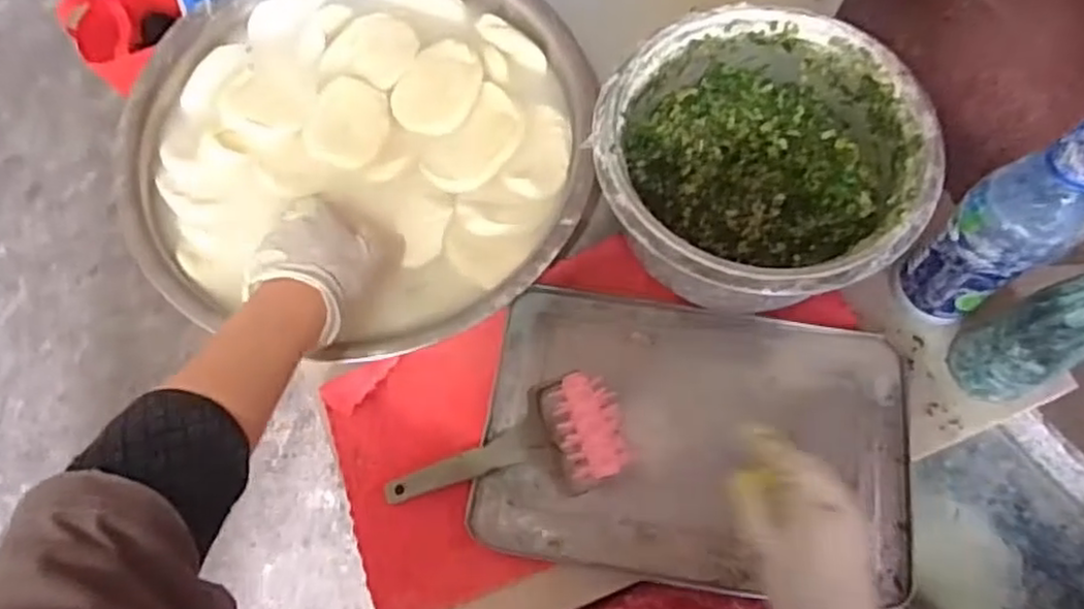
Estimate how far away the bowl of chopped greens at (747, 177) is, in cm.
58.7
